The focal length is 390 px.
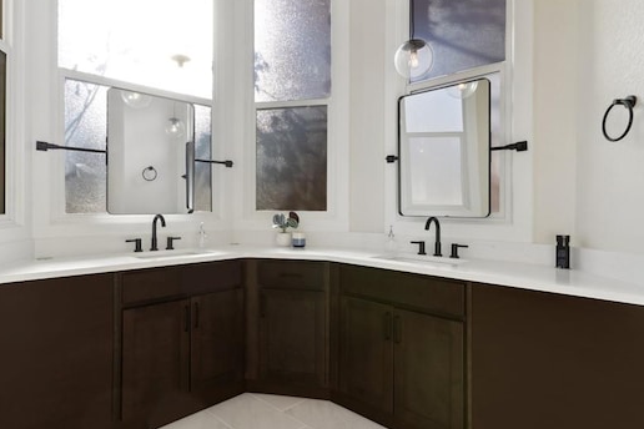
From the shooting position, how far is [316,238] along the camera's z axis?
2.97 m

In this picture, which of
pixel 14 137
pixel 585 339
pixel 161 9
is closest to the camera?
pixel 585 339

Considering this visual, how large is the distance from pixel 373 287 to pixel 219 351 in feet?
3.48

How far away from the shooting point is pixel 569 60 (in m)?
2.04

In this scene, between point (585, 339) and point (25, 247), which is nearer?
point (585, 339)

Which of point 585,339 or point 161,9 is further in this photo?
point 161,9

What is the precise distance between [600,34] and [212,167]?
253cm

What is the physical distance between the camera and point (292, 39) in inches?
119

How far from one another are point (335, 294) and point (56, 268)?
4.99ft

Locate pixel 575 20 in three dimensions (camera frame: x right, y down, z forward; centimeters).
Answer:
(129, -99, 200)

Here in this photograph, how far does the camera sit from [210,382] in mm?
2419

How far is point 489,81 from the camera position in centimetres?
232

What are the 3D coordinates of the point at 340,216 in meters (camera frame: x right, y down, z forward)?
(0.13, 0.01, 2.92)

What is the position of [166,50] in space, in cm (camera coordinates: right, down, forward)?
(-114, -120, 275)

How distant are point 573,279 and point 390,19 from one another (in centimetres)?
202

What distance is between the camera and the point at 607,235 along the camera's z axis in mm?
1864

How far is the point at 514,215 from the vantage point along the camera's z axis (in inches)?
88.6

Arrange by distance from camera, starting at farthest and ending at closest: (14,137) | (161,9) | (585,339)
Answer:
(161,9), (14,137), (585,339)

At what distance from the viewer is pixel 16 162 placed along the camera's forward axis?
2.06 meters

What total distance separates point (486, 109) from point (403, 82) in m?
0.62

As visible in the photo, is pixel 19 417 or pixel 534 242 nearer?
pixel 19 417

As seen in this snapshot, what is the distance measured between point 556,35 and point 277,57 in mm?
1905

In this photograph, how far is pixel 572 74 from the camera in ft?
6.67
